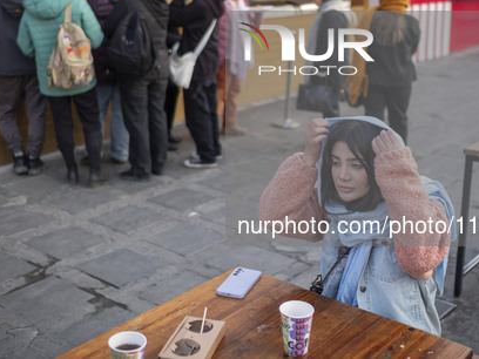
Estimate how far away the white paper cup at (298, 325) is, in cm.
189.6
